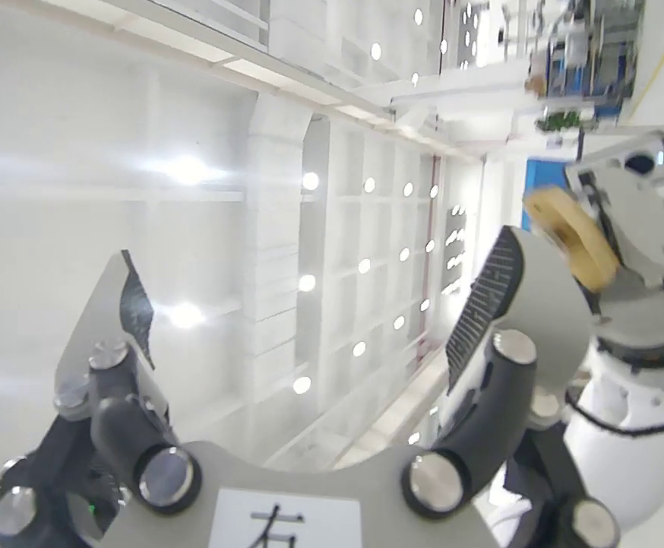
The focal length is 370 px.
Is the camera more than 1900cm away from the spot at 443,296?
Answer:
No
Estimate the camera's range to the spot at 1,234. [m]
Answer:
Approximately 2.252m.
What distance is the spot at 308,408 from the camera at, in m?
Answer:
Close to 5.623m.
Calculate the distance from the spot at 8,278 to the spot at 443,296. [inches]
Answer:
About 306.5in.
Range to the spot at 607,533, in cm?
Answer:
Estimated at 7.9cm.
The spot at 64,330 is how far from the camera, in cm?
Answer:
Somewhere near 270.3cm.
